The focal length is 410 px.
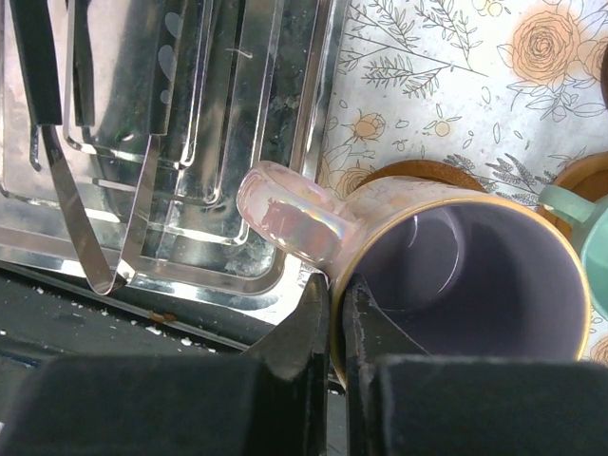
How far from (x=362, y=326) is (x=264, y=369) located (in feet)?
0.199

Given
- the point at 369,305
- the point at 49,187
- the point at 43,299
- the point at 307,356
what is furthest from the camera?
the point at 43,299

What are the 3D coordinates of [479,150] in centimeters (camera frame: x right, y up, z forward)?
(11.3, 5.0, 25.5)

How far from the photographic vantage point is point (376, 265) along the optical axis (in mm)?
189

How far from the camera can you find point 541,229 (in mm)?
124

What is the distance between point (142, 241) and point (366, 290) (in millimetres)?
214

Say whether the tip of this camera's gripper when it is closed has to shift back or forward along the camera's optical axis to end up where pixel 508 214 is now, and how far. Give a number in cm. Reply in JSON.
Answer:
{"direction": "back", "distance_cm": 1.9}

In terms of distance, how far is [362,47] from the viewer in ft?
0.830

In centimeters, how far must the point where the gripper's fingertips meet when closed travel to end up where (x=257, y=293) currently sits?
14.7

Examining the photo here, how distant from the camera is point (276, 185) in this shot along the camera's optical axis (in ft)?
0.517

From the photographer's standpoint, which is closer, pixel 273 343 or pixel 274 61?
pixel 273 343

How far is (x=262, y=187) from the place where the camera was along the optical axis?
0.160m

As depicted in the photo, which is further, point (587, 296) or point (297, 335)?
point (587, 296)

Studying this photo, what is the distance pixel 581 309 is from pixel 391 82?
0.180 meters

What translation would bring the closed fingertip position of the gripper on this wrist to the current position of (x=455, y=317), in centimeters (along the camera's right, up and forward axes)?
(5.4, -2.0, 2.7)

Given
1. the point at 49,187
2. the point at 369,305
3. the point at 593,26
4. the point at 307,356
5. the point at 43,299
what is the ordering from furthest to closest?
the point at 43,299 > the point at 49,187 > the point at 593,26 > the point at 369,305 > the point at 307,356

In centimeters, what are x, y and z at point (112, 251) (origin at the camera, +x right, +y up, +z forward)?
(-13.3, -1.6, 29.9)

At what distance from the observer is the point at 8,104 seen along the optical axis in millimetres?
289

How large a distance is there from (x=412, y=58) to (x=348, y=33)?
0.140 ft

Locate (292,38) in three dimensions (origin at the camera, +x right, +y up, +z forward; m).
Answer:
(-0.007, 0.117, 0.256)

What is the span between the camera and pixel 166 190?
11.32 inches

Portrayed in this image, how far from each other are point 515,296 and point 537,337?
0.018m

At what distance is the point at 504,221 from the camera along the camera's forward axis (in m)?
0.142

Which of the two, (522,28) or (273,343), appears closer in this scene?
(273,343)

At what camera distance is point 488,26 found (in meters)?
0.240

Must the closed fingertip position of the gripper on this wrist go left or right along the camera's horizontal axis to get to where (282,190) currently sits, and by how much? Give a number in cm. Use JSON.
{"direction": "left", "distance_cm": 2.1}

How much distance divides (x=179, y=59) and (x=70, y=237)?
0.434ft
